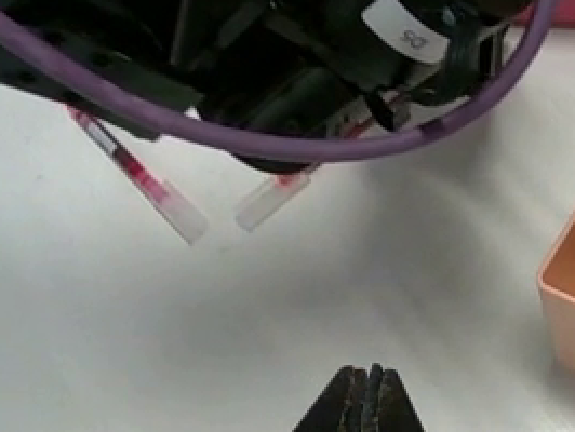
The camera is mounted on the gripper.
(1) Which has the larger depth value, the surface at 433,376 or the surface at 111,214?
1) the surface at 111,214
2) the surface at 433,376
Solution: 1
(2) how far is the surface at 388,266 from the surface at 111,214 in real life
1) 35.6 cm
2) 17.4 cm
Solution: 2
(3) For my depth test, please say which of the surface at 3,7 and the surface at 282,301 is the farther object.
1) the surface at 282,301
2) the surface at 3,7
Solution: 1
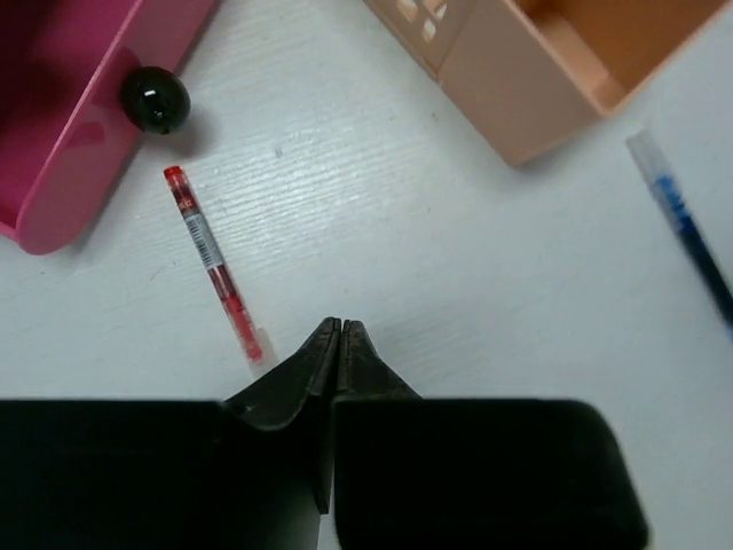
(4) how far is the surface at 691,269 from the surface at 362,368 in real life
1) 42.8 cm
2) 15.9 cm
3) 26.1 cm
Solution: 3
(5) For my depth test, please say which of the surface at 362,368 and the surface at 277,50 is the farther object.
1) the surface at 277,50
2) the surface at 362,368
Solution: 1
